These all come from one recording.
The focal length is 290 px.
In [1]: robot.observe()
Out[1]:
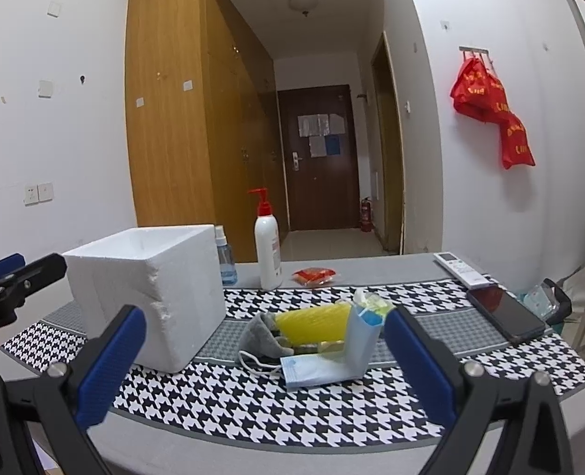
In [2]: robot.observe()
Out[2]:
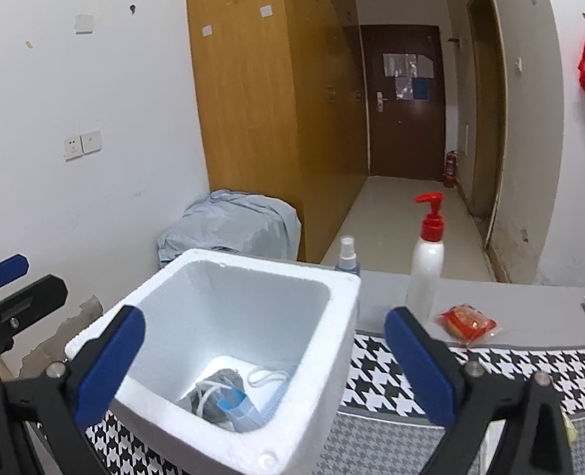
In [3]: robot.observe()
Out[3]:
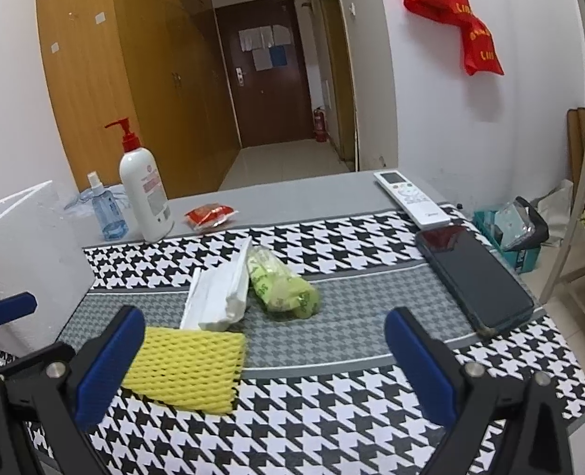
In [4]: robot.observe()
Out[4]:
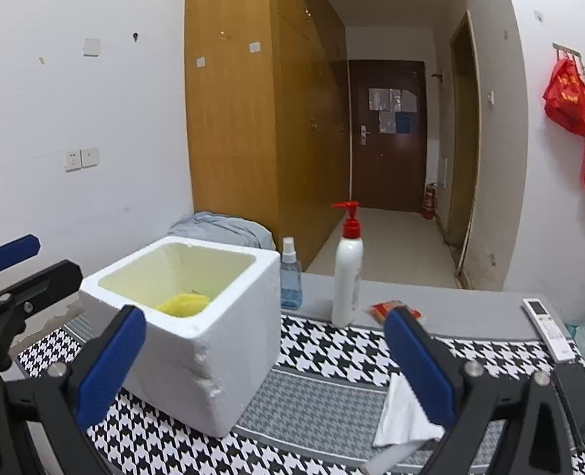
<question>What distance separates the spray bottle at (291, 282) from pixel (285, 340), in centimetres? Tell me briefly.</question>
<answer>Around 10.8 cm.</answer>
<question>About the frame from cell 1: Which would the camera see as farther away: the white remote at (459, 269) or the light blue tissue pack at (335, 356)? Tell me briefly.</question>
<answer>It would be the white remote.</answer>
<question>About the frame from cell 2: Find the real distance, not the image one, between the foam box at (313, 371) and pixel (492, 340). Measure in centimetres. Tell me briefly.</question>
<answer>That's roughly 33.7 cm.</answer>
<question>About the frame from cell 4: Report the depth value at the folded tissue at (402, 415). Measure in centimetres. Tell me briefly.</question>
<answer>26.7 cm.</answer>
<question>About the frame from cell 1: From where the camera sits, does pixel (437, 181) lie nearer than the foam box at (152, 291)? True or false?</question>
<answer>false</answer>
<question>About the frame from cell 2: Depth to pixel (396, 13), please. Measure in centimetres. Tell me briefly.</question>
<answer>It's roughly 262.7 cm from the lens.</answer>
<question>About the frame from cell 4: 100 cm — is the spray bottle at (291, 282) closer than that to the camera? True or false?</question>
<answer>true</answer>
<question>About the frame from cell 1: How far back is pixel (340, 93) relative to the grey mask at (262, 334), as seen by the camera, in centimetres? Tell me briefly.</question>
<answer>Something like 332.7 cm.</answer>
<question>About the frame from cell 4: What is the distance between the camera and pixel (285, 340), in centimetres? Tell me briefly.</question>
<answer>About 42.7 cm.</answer>
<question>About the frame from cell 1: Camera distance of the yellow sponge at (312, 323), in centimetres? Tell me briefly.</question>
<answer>Looks like 33.1 cm.</answer>
